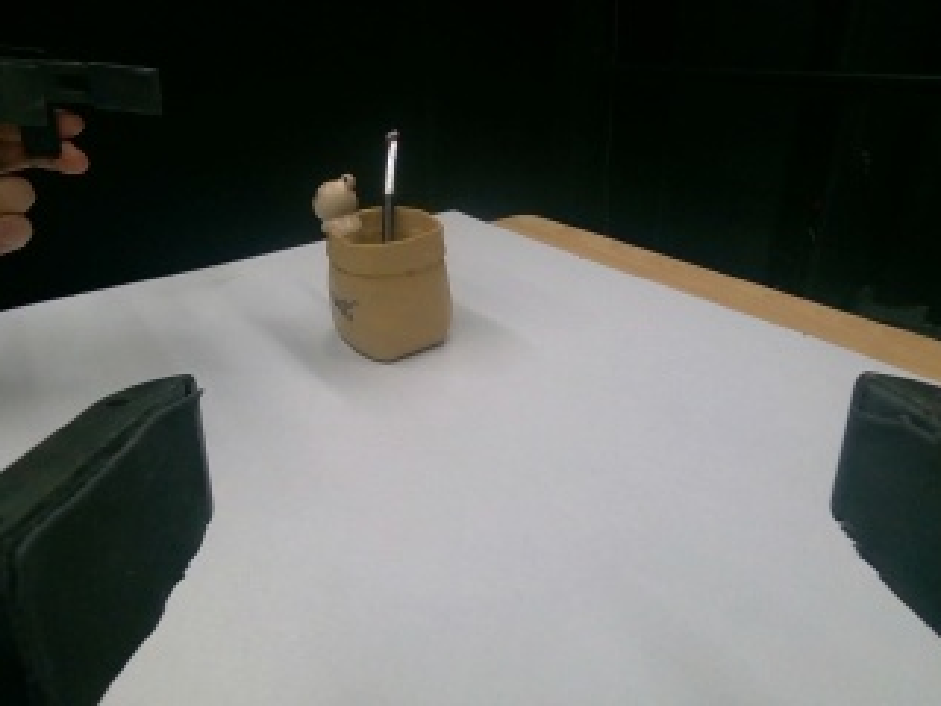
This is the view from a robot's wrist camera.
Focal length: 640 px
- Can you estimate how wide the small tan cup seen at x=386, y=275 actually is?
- 7.1 centimeters
